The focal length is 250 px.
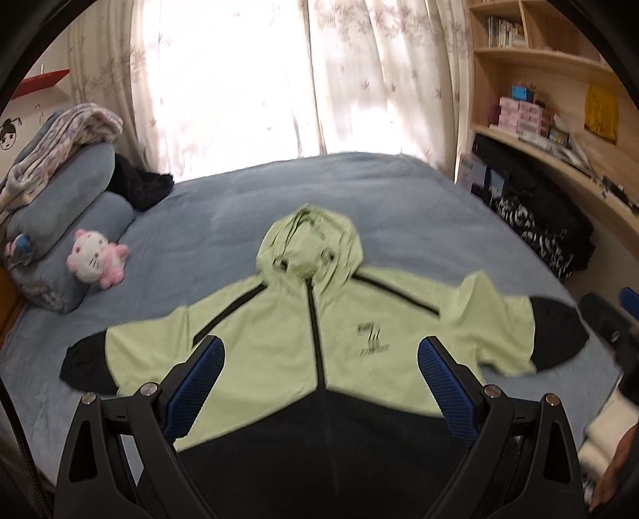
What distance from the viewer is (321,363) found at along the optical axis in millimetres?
384

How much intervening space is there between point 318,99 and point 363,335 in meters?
1.172

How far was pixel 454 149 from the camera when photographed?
112.1cm

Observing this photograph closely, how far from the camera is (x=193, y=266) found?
2.004 feet

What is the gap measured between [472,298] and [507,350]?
129 mm

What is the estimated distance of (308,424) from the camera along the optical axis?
29.8 cm

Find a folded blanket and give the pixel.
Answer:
[58, 145]

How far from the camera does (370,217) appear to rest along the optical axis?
2.322 feet

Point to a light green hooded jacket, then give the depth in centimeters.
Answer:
(272, 339), 42.6 centimeters

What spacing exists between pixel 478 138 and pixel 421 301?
41.81 inches

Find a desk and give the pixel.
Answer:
(616, 211)

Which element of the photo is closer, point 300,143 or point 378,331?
point 378,331

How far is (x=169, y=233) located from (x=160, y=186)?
0.470m

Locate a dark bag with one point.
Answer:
(539, 224)

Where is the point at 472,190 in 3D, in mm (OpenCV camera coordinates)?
(878, -454, 1145)

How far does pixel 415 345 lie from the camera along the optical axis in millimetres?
388

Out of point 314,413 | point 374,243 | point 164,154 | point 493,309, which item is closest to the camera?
point 314,413

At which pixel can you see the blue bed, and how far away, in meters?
(360,200), 0.785 meters

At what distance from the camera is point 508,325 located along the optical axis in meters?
0.354

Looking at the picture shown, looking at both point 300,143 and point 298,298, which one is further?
point 300,143

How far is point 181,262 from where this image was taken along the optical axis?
0.625 m

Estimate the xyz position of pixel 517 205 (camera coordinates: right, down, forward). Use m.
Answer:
(0.906, -0.297, 0.813)
